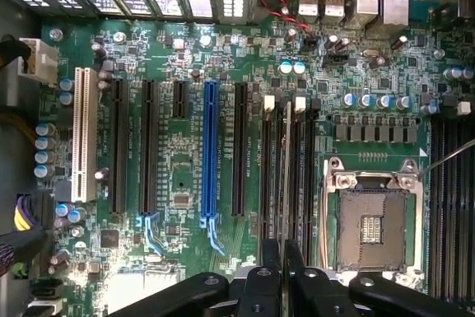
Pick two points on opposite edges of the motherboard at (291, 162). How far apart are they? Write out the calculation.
Physical size ~ 27.1 cm
Opposite edges: (38, 177), (430, 155)
Apparent size = sqrt((430 - 38)**2 + (177 - 155)**2) = 393 px
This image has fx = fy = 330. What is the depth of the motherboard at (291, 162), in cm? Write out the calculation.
Distance from the camera = focal length * physical size / apparent size = 330 * 27.1 / 393 = 22.8 cm
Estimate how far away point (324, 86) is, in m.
0.231
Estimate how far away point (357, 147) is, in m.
0.233
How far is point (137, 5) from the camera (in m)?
0.204
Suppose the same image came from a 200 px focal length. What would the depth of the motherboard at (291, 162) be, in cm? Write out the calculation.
Distance from the camera = focal length * physical size / apparent size = 200 * 27.1 / 393 = 13.8 cm
